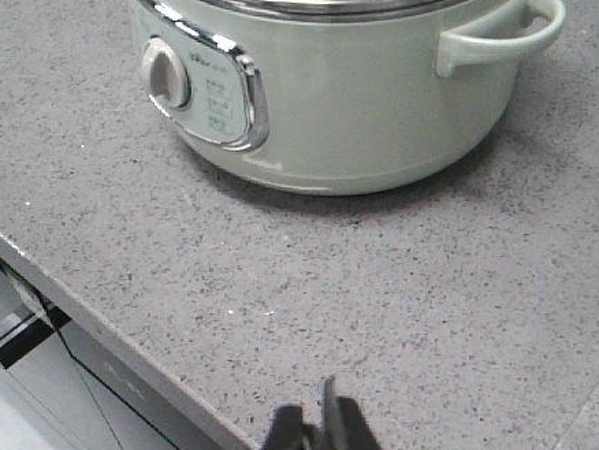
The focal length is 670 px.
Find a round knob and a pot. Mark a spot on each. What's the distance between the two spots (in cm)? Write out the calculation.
Round knob: pixel (163, 70), depth ≈ 37.0 cm
Pot: pixel (357, 93), depth ≈ 34.8 cm
Difference in the image plane ≈ 10.6 cm
Depth difference = 37.0 - 34.8 = 2.2 cm
Total distance = sqrt(difference in the image plane^2 + depth difference^2) = sqrt(10.6^2 + 2.2^2) = 10.8 cm
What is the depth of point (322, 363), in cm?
35.5
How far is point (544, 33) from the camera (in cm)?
32.9
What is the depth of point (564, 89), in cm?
50.3
